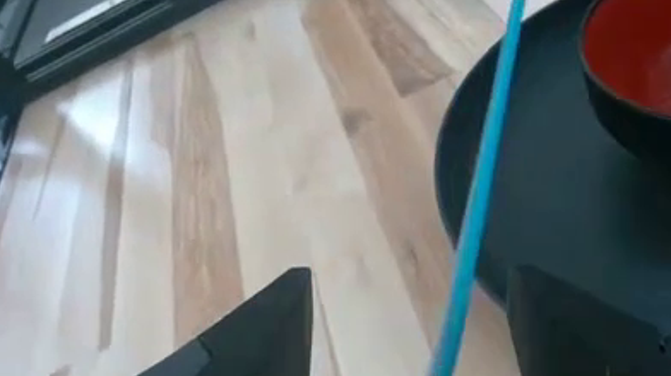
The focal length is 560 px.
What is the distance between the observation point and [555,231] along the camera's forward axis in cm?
24.9

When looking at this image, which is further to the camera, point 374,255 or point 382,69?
point 382,69

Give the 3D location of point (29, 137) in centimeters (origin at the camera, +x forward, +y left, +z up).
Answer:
(56.1, 30.2, 5.0)

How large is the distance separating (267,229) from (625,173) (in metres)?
0.199

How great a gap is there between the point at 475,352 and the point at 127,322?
0.690 feet

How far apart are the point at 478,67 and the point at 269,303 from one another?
249 millimetres

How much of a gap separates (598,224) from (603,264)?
2.1 cm

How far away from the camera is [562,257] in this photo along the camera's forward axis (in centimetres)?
24.0

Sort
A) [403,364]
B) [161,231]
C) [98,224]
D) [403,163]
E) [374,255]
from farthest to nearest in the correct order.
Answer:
[98,224] → [161,231] → [403,163] → [374,255] → [403,364]

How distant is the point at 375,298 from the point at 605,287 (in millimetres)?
107

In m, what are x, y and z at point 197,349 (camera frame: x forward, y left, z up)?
(0.071, 0.017, -0.021)

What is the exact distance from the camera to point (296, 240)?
32.4 cm

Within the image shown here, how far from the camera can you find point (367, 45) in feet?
1.401

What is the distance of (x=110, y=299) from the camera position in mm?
358

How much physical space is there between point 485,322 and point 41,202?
1.267 ft

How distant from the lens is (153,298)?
34.3 cm

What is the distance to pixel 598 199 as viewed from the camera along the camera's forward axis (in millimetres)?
253

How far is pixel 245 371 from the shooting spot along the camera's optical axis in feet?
0.212

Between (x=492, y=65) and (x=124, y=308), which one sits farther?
(x=124, y=308)

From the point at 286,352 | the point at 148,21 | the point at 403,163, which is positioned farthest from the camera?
the point at 148,21

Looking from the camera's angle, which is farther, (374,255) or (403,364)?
(374,255)

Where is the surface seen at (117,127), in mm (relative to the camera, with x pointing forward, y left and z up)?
(502, 194, 54)

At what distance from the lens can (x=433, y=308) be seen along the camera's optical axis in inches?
10.27
